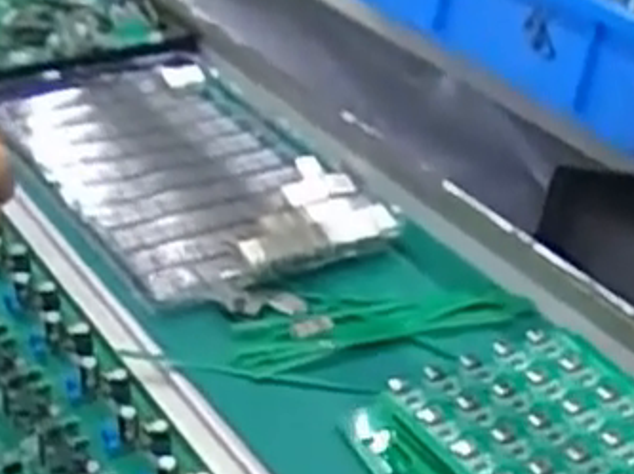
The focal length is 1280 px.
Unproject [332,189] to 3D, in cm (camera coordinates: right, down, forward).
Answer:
(1.0, -2.9, 79.3)

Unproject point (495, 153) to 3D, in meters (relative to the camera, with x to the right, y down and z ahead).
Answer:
(0.145, -0.068, 1.033)

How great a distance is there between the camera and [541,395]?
590mm

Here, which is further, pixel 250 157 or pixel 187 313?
pixel 250 157

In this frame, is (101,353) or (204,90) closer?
(101,353)

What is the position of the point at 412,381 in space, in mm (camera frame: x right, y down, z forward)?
(45, 69, 604)

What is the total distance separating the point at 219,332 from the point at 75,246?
0.461 ft

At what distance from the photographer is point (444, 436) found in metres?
0.57

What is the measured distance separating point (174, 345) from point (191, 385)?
3.3 cm

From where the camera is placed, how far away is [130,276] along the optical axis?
0.72 metres

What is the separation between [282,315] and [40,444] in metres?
0.15

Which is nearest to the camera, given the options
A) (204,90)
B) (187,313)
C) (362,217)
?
(187,313)

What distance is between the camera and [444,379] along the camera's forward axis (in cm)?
59.6

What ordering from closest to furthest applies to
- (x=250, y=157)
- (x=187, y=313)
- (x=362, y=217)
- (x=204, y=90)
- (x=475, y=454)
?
1. (x=475, y=454)
2. (x=187, y=313)
3. (x=362, y=217)
4. (x=250, y=157)
5. (x=204, y=90)

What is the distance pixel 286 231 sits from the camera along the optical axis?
29.58 inches

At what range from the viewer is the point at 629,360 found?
24.30 inches

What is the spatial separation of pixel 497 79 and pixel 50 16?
1.301 ft

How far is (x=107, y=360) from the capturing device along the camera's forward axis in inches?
25.95

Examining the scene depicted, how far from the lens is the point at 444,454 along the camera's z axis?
556mm

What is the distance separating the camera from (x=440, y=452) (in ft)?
1.82

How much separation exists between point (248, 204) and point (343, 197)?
2.45 inches

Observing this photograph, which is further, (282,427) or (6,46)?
(6,46)

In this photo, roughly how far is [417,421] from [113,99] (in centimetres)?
48.0
